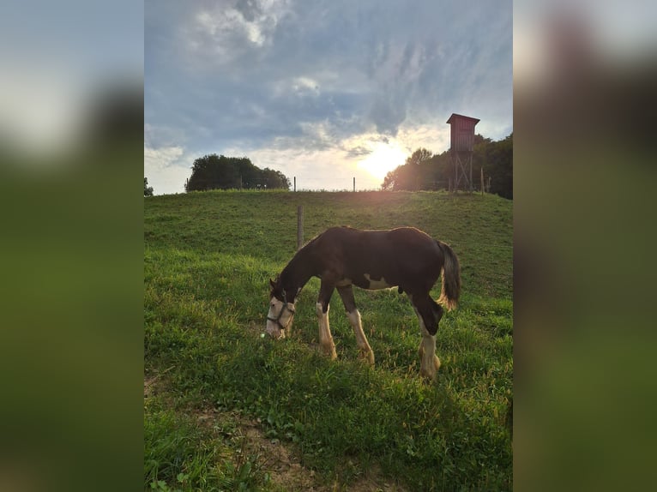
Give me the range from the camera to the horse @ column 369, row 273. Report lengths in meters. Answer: approx. 3.68 m
